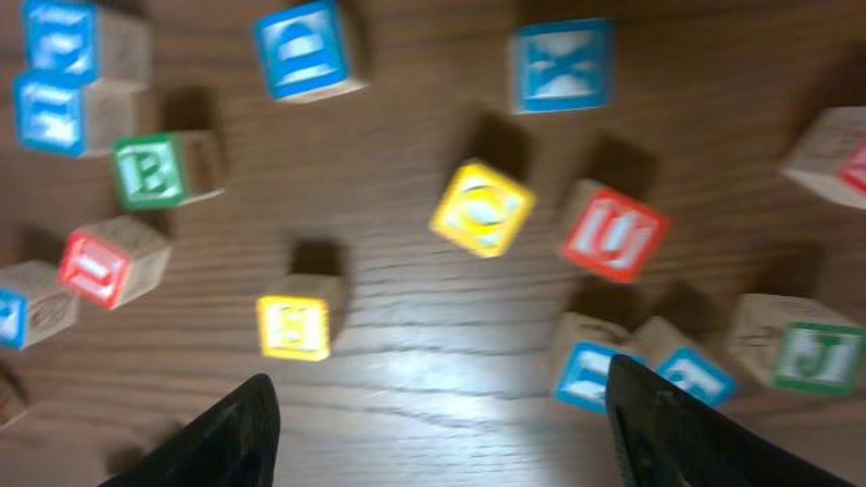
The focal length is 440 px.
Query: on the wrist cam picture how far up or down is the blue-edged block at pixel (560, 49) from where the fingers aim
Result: Up by 69 mm.
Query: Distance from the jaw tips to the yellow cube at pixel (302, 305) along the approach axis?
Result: 92 mm.
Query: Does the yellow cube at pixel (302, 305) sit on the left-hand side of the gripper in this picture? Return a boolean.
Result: True
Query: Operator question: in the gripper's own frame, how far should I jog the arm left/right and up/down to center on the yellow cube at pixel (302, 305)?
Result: Left by 56 mm / down by 35 mm.
